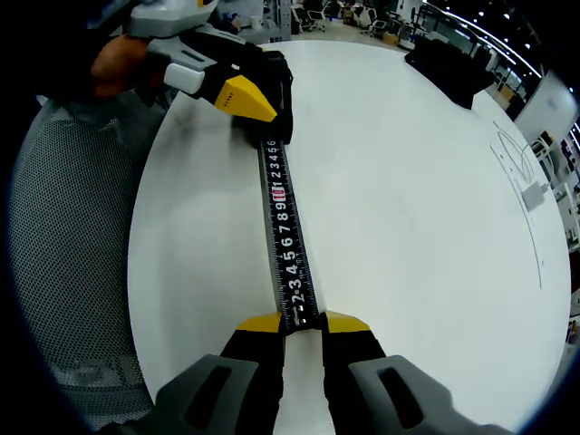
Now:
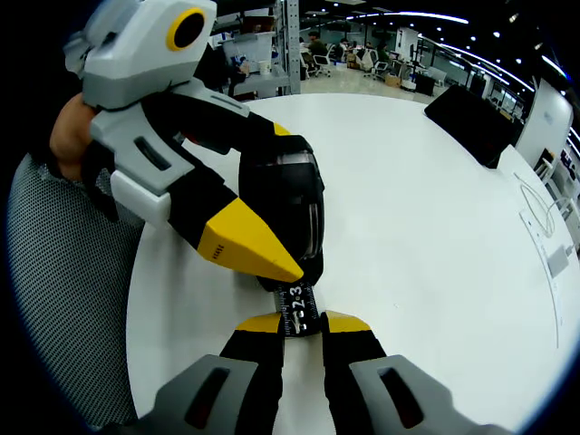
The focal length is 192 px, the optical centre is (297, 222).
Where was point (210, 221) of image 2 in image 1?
[228, 80]
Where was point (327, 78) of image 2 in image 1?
[321, 33]
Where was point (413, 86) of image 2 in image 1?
[412, 46]
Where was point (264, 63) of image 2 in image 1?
[255, 18]
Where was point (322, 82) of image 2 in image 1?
[315, 36]
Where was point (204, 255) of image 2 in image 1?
[218, 105]
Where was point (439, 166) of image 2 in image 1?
[406, 92]
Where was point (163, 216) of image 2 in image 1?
[199, 82]
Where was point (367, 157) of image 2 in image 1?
[340, 80]
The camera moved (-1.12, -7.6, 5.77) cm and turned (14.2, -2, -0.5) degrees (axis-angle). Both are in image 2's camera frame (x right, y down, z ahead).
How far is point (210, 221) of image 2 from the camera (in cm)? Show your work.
Match in image 1: (228, 80)
Lens distortion: too large to triangulate
Estimated depth ≈ 7.2 cm
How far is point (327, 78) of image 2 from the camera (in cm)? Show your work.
Match in image 1: (321, 33)
Lens distortion: too large to triangulate
Estimated depth ≈ 323.8 cm
